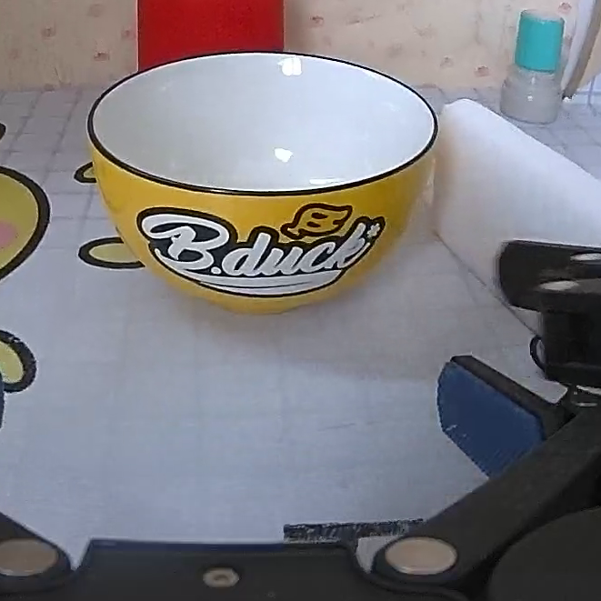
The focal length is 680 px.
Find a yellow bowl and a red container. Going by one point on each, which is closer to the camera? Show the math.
Yellow bowl: at (252, 141), depth ~ 26.5 cm
Red container: at (196, 9), depth ~ 32.3 cm
Depths: 26.5 < 32.3
Answer: yellow bowl
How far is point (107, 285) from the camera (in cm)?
24.7
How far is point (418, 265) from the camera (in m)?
0.26
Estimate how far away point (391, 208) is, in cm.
19.2
